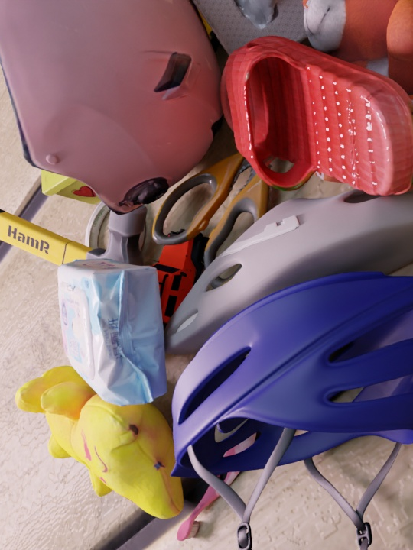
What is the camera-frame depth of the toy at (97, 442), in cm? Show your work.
Opposite edges: (15, 403), (181, 479)
Physical size across the line of sight ≈ 17.8 cm
Apparent size = √((181 - 15)² + (479 - 403)²) = 183 px
Focal length ≈ 700 px
Depth = focal length · physical size / apparent size = 700 · 17.8 / 183 = 68.1 cm
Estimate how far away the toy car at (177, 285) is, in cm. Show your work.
Opposite edges: (207, 237), (161, 308)
Physical size across the line of sight ≈ 8.1 cm
Apparent size = √((207 - 161)² + (308 - 237)²) = 85 px
Depth = focal length · physical size / apparent size = 700 · 8.1 / 85 = 66.7 cm
